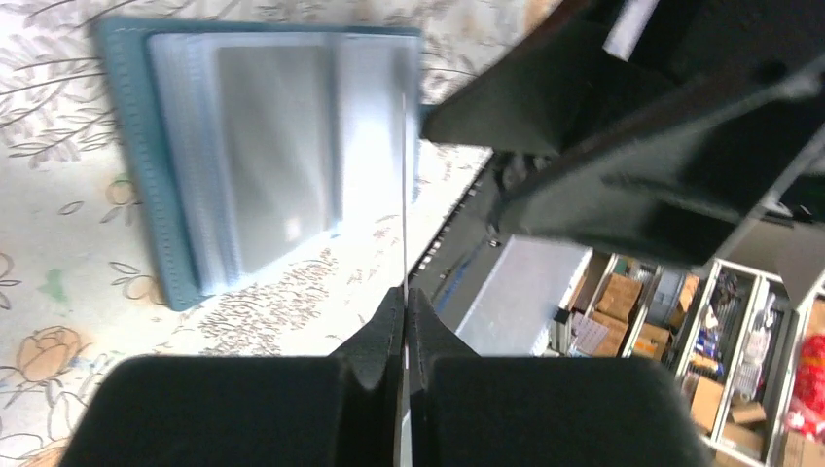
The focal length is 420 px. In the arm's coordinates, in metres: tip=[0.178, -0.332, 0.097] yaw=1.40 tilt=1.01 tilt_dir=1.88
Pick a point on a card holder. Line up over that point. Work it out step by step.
Card holder: at (164, 53)
Spot straight below the gripper: (285, 240)
Offset right in the picture ≈ -0.032 m
Offset up in the picture ≈ 0.077 m
Picture right, in the arm's axes = (cos(yaw), sin(yaw)) = (cos(1.40), sin(1.40)) = (0.170, 0.985)
Picture up, in the arm's axes = (-sin(yaw), cos(yaw)) = (-0.985, 0.170)
Move = offset right × picture right + offset up × picture up = -0.032 × (0.170, 0.985) + 0.077 × (-0.985, 0.170) = (-0.081, -0.018) m
Goal = tip + move = (0.178, -0.332) + (-0.081, -0.018) = (0.097, -0.350) m
Length of the move = √((-0.081)² + (-0.018)²) = 0.083 m
Lined up already (within 0.02 m)? 0.083 ≥ 0.02, so no
